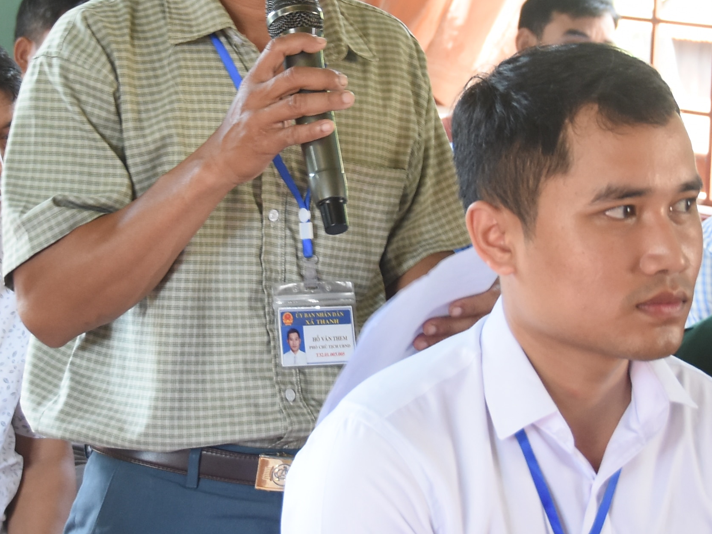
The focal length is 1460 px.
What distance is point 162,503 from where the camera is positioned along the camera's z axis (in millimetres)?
1608

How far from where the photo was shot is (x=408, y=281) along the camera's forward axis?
69.8 inches

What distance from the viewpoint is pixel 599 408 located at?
59.6 inches

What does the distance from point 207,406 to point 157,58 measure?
0.40m

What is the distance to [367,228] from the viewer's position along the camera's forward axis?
1758 mm

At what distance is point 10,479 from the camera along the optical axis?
2.28 meters

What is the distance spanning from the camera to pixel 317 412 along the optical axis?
5.55 feet

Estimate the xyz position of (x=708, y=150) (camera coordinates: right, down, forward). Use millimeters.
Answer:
(1010, -336, 4221)

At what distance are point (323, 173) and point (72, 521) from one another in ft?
1.62

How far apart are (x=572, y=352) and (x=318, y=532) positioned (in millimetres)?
313

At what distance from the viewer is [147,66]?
5.44ft

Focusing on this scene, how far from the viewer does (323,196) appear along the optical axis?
157cm

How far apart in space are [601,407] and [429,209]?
0.40 m

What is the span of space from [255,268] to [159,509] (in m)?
0.29

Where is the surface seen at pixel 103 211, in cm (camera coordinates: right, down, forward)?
(-28, -6, 160)

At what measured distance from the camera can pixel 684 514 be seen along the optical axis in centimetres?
148

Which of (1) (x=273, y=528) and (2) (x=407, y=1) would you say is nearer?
(1) (x=273, y=528)

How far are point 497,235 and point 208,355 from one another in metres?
0.36

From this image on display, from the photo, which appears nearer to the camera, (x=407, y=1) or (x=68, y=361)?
(x=68, y=361)

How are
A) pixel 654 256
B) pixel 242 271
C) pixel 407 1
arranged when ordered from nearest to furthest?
pixel 654 256 < pixel 242 271 < pixel 407 1

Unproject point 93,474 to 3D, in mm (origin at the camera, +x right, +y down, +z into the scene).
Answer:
(-296, 231, 1657)

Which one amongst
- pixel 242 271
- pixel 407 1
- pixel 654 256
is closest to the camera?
pixel 654 256
